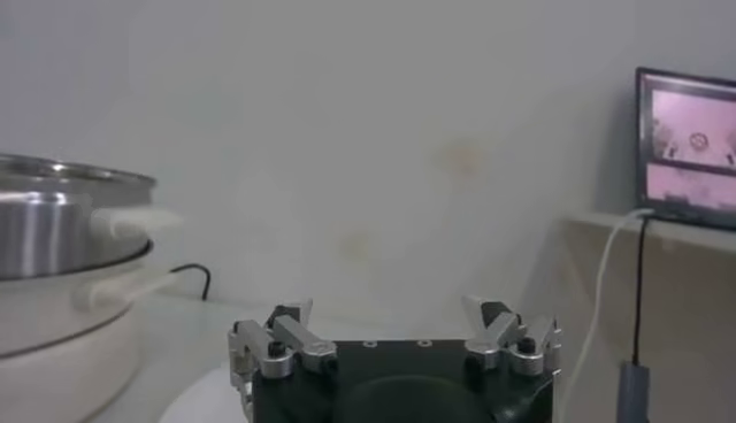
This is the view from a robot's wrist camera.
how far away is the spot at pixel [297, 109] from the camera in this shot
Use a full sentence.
The camera sees the spot at pixel [297, 109] at a depth of 630 millimetres.
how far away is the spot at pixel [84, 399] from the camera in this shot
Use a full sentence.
The camera sees the spot at pixel [84, 399] at a depth of 327 millimetres.
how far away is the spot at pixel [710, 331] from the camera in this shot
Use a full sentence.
The camera sees the spot at pixel [710, 331] at a depth of 547 millimetres.
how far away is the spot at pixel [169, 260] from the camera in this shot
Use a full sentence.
The camera sees the spot at pixel [169, 260] at a depth of 638 millimetres.
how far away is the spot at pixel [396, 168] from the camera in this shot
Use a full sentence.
The camera sees the spot at pixel [396, 168] at a depth of 634 millimetres.
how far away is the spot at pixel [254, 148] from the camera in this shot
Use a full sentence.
The camera sees the spot at pixel [254, 148] at a depth of 636 millimetres.
